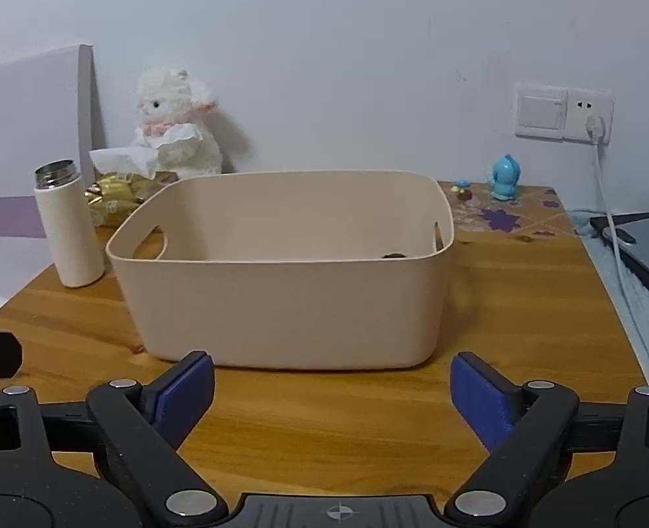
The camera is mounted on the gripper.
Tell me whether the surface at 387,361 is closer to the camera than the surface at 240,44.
yes

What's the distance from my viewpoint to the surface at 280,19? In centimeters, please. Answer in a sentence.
That's 72.9cm.

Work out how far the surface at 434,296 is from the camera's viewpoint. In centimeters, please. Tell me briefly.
Somewhere near 36.4cm.

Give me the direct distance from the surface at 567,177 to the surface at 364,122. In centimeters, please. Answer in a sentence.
That's roughly 36.5cm.

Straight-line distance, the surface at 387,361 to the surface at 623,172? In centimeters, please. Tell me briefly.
Looks like 62.8cm.

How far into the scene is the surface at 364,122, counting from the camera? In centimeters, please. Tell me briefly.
79.2cm or so.

